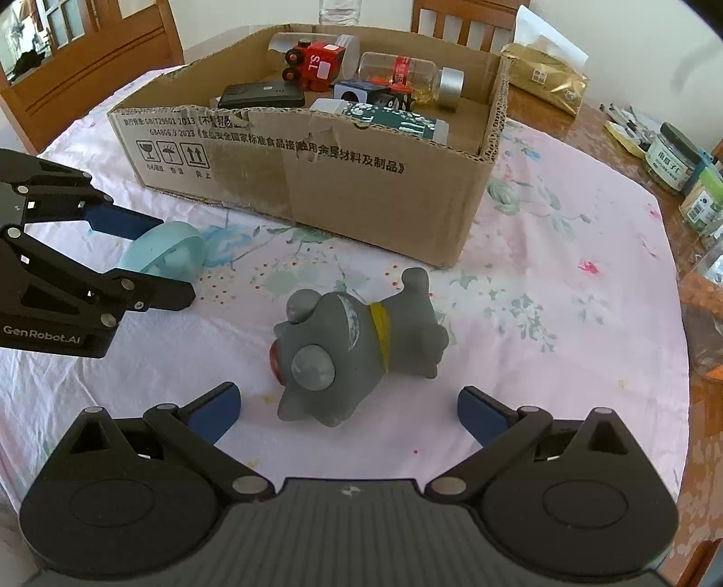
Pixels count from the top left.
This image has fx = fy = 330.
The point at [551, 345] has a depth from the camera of 6.4 in.
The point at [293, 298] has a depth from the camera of 5.4 in.
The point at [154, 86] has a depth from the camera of 7.3 in.
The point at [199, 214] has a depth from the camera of 8.2 in.
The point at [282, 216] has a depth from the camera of 7.6 in.
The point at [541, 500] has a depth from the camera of 1.8 in.
